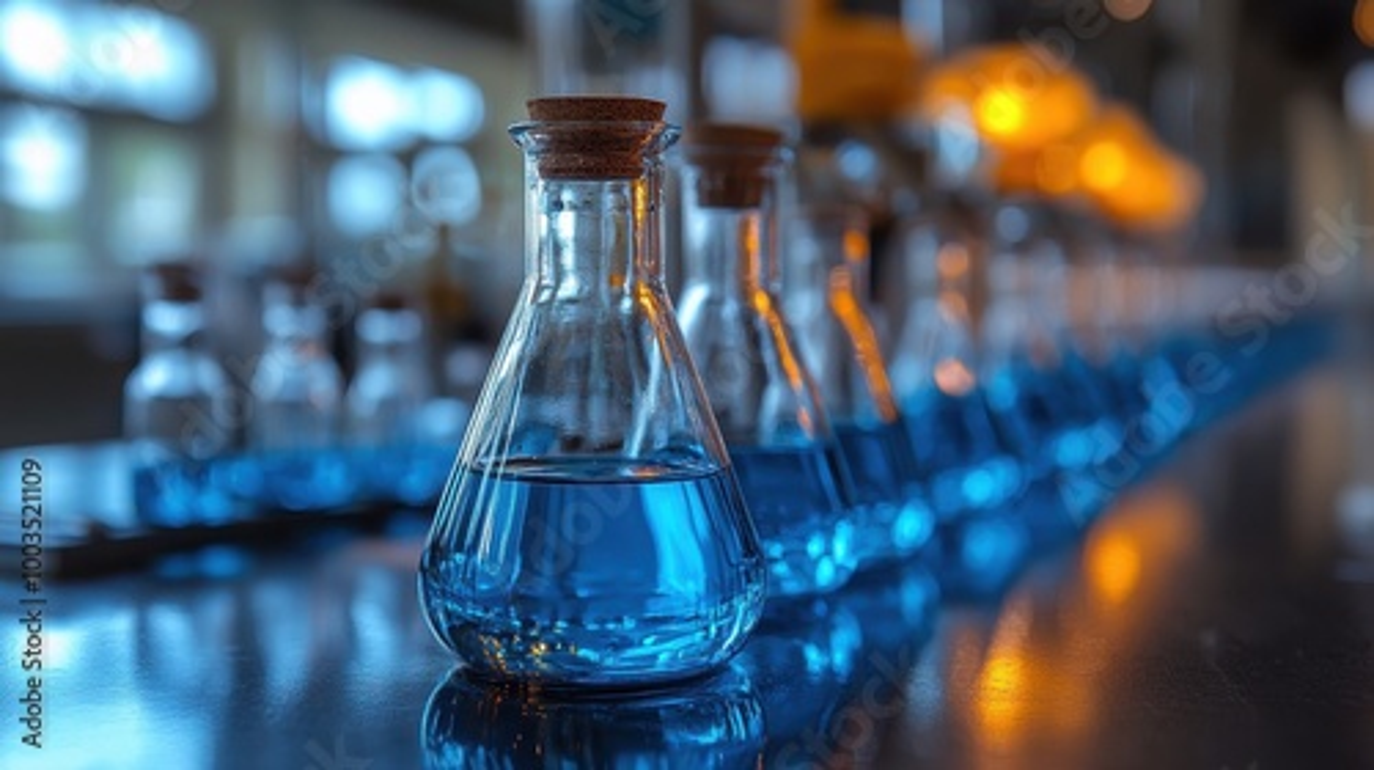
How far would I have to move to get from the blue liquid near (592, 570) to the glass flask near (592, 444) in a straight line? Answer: 4.6 centimeters
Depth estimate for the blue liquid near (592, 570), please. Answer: 56.6 centimeters
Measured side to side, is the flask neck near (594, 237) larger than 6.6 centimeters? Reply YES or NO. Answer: NO
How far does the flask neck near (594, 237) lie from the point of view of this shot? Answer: 60.7 centimeters
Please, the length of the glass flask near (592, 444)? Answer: 14.8 centimeters
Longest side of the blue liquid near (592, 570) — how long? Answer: 8.4 centimeters
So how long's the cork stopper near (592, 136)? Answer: 3.5 centimeters
